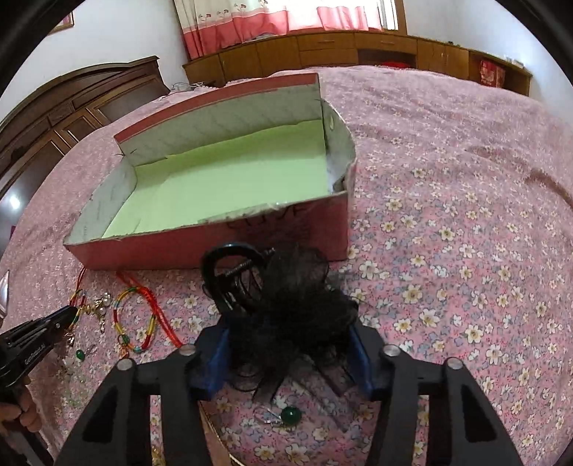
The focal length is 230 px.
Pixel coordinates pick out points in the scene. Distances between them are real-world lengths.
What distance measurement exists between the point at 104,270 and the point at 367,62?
2.406 metres

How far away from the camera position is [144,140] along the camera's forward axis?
0.795ft

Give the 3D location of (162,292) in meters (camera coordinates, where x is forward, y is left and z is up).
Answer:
(0.145, 0.092, -0.042)

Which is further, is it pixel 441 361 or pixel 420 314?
pixel 420 314

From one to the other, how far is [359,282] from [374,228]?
0.043 m

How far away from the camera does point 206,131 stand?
23.9 centimetres

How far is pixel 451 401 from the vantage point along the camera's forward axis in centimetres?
4.1

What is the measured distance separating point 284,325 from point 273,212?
0.172 feet

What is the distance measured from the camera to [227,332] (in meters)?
0.090

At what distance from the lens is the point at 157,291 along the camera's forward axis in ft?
0.482

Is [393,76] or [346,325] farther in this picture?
[393,76]

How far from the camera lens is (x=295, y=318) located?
90mm

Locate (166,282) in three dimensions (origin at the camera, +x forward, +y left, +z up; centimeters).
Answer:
(15.1, 9.1, -3.5)

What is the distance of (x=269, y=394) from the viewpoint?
0.293ft

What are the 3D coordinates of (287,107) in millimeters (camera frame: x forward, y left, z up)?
(209, -1, 130)

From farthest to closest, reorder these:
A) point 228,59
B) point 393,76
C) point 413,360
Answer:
1. point 228,59
2. point 393,76
3. point 413,360

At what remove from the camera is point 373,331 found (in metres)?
0.086

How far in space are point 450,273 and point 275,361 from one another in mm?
110

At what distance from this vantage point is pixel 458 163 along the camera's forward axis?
164 mm

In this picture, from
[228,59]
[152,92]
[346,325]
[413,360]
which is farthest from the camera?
[228,59]

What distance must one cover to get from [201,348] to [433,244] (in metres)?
0.142

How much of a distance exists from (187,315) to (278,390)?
0.245 ft

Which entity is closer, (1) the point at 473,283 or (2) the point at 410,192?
(1) the point at 473,283
